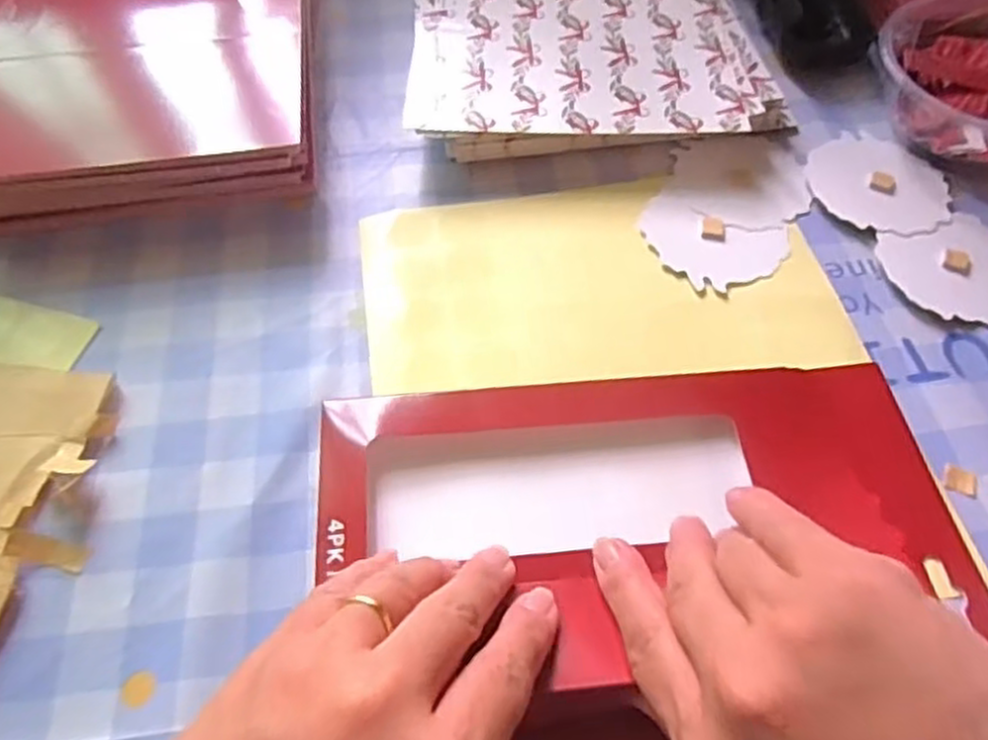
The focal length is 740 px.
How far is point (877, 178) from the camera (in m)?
0.37
